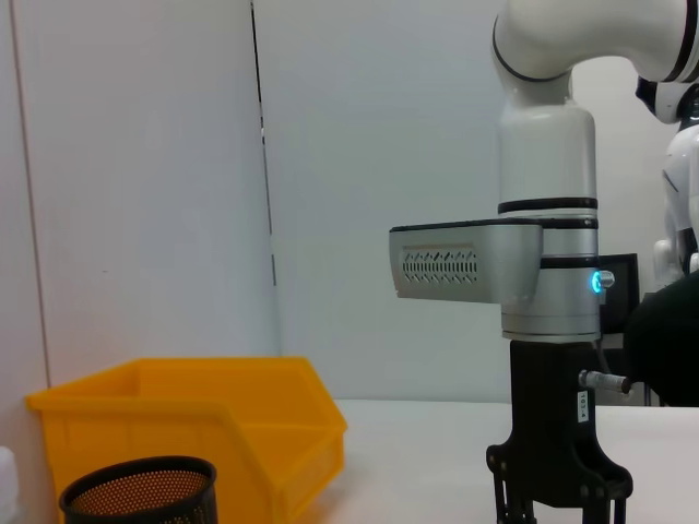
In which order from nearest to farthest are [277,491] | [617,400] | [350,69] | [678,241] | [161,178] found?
[277,491]
[161,178]
[350,69]
[678,241]
[617,400]

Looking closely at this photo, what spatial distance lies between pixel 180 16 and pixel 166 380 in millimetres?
400

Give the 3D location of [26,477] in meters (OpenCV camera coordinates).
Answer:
(-0.247, 0.167, 0.527)

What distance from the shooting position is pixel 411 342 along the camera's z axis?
2.844 ft

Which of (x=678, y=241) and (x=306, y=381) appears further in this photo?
(x=678, y=241)

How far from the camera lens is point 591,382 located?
0.396m

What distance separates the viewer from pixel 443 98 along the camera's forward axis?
0.820 metres

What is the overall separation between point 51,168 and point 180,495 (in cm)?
30.9

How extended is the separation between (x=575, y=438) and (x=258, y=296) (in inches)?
21.43

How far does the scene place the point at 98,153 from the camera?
614mm

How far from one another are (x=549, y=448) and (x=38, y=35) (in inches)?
19.84

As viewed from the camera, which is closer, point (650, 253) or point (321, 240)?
point (321, 240)

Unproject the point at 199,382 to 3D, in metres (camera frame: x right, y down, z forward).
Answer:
(-0.132, 0.109, 0.616)

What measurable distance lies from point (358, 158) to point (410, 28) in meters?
0.170

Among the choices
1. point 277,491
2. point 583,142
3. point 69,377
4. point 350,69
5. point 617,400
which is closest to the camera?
point 583,142

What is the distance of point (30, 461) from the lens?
20.86 inches

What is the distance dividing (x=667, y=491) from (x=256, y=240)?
548 mm

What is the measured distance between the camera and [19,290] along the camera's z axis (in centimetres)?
52.8

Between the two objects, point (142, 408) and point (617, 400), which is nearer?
point (142, 408)

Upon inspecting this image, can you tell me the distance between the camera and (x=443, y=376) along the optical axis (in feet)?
2.815

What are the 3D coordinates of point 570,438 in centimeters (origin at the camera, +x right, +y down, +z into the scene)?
(13.6, 10.3, 39.9)

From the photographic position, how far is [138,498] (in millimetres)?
399

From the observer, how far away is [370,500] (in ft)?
1.865
